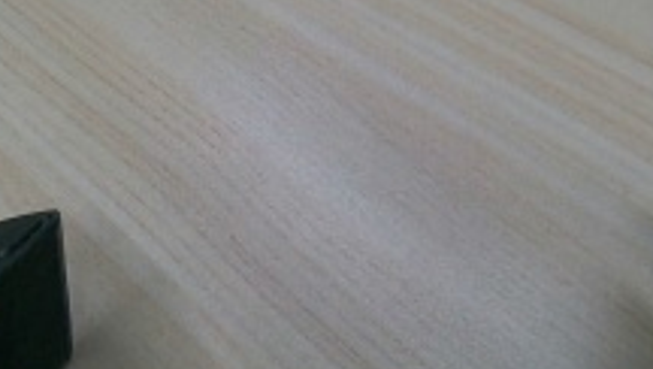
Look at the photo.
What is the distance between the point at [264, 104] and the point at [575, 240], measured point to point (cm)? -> 5.8cm
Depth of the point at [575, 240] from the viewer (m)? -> 0.109m
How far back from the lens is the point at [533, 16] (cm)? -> 13.1cm
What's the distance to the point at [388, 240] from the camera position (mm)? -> 108mm
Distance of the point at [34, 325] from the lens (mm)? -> 73mm
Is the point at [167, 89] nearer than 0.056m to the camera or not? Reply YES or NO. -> NO
